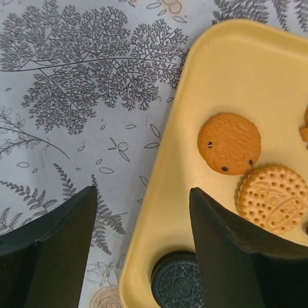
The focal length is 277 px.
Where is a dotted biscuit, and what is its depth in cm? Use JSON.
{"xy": [272, 198], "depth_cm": 18.7}
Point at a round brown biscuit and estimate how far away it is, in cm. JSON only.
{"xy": [228, 144], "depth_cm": 18.6}
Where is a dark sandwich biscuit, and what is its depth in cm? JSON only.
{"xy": [176, 279], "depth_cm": 19.1}
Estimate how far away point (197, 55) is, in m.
0.181
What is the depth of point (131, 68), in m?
0.189
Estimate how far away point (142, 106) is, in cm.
19.2
